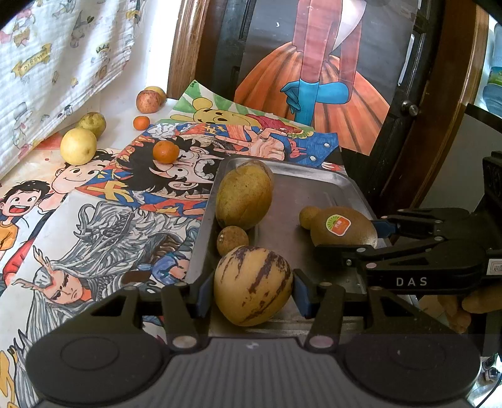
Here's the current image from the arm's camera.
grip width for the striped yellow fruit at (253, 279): 4.8 cm.
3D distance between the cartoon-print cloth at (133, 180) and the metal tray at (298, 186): 22.1 cm.
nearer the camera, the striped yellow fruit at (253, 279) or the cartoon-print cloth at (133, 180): The striped yellow fruit.
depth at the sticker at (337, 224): 19.2 cm.
